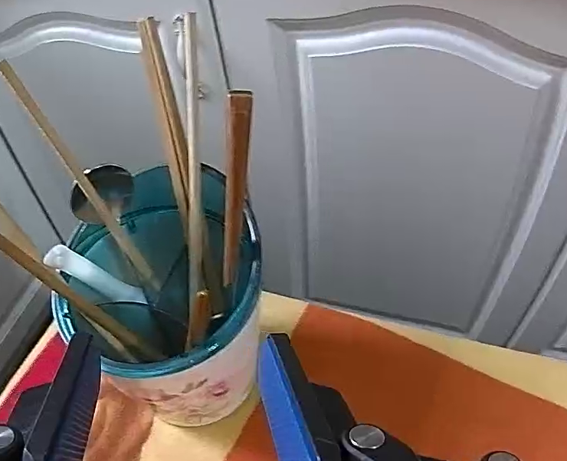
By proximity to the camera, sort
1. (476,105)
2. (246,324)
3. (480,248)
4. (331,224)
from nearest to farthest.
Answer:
(246,324)
(476,105)
(480,248)
(331,224)

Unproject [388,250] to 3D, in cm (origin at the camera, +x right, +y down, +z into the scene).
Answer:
(14.9, 2.8, 65.4)

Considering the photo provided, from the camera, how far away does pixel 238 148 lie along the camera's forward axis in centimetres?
19.8

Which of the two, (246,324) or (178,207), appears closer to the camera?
(246,324)

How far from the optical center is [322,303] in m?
0.805

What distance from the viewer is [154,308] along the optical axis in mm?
294

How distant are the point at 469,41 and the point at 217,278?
1.068 feet

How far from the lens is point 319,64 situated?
47.2 centimetres

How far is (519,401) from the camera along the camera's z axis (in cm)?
30.1

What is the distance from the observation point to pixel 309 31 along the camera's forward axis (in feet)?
1.463

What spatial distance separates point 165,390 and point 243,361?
0.167 feet

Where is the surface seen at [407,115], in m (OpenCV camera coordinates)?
(0.137, -0.120, 0.487)

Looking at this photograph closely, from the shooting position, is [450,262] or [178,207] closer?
[178,207]

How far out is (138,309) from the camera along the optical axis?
288mm

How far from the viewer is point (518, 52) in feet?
1.291

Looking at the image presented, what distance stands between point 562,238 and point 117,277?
0.534m

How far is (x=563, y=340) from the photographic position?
0.674 m

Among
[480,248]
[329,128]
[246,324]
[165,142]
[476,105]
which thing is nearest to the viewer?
[246,324]

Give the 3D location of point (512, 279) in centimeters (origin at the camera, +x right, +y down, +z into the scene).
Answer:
(33.2, 6.8, 61.6)

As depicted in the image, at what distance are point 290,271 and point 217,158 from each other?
236 mm

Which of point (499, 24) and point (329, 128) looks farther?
point (329, 128)

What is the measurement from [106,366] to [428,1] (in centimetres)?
39.4

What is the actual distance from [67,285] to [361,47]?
0.356m
